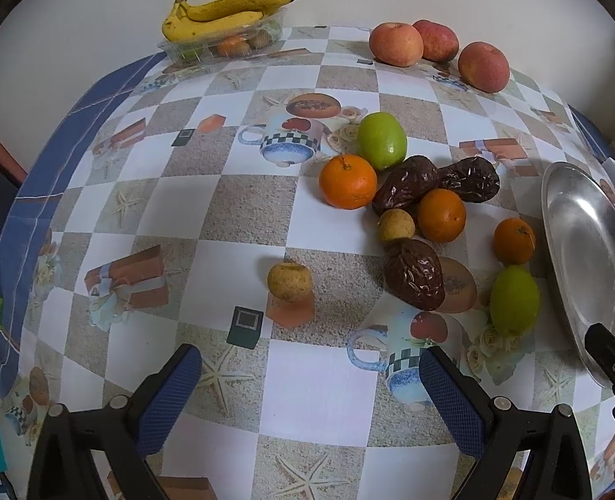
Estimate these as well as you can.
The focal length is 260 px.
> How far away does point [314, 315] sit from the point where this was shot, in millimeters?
157 mm
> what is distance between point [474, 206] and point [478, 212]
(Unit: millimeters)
7 mm
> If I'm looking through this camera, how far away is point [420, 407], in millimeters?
129 mm
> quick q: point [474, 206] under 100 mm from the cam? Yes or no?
no
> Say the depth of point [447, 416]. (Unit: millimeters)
72 mm
